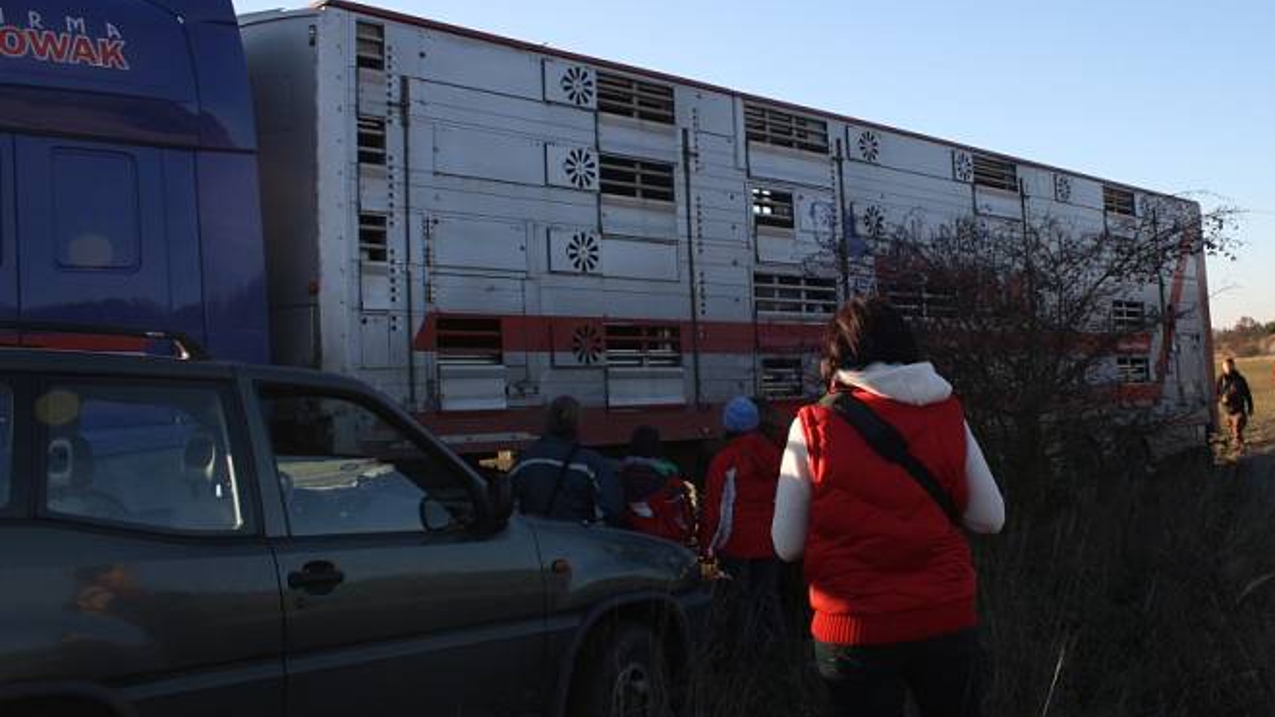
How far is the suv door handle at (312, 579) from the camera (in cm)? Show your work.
Edge pixels: (287, 578), (344, 578)
Actual size ≈ 17.7 cm
Size in pixels = 344 - 287 = 57 px
Focal length ≈ 1280 px
Distance = focal length * actual size / size in pixels = 1280 * 17.7 / 57 = 397.5 cm
